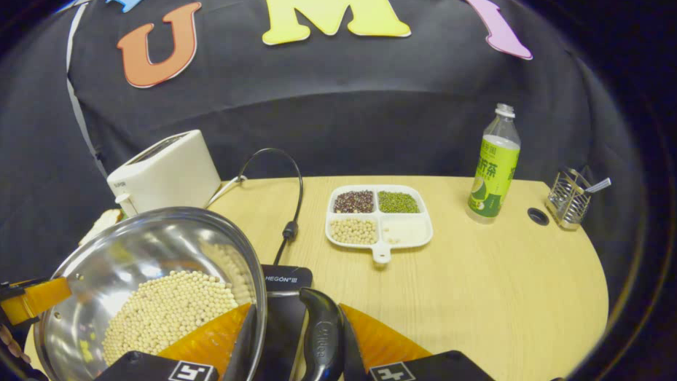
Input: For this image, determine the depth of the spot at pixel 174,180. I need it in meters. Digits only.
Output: 0.322
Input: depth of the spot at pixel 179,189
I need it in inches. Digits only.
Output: 13.3
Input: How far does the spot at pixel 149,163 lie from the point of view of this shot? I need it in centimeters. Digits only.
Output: 26.6
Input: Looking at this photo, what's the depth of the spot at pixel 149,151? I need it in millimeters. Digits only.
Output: 343
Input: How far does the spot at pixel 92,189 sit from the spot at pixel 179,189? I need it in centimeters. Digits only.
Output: 53.4
